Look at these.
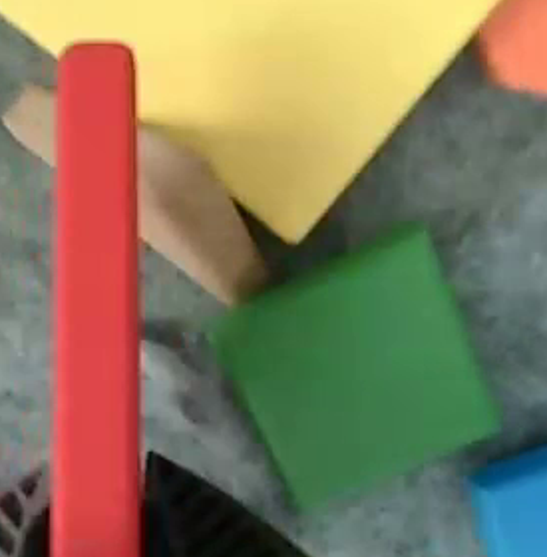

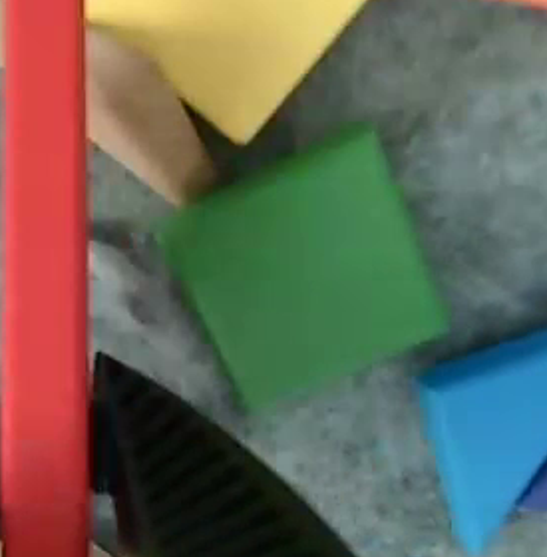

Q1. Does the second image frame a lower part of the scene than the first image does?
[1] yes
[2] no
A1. 1

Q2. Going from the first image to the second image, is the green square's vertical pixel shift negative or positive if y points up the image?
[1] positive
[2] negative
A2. 1

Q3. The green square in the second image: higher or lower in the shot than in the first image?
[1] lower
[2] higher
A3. 2

